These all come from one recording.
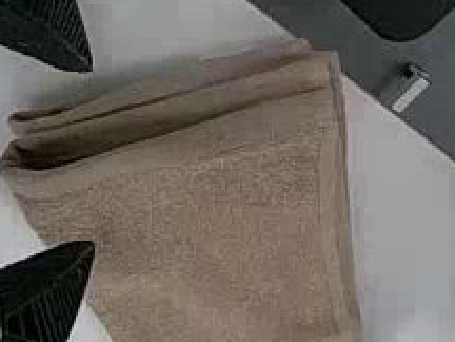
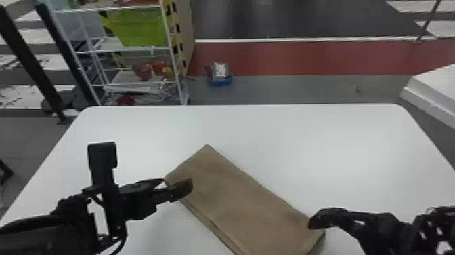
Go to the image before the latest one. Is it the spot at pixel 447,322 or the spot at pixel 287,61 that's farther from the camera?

the spot at pixel 447,322

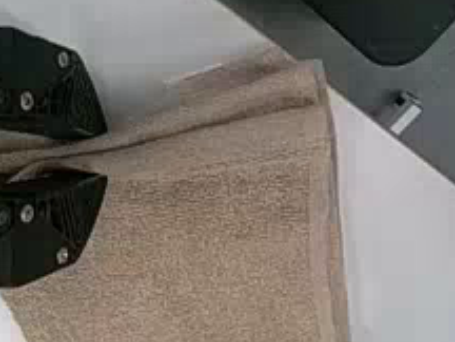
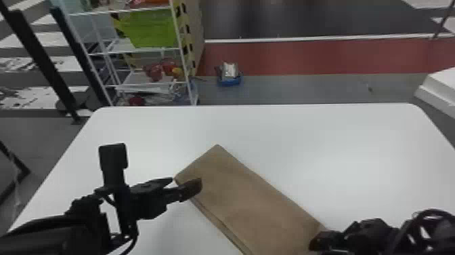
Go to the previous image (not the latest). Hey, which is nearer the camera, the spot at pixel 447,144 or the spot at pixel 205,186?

the spot at pixel 205,186

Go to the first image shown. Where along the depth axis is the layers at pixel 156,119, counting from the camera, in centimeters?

23.3cm

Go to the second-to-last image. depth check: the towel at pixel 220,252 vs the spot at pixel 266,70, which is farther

the towel at pixel 220,252

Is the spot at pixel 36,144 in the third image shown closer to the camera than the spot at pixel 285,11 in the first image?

yes

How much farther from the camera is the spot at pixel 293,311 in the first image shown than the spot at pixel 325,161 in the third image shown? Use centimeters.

11.1cm

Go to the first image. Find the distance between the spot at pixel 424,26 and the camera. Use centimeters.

70.3cm

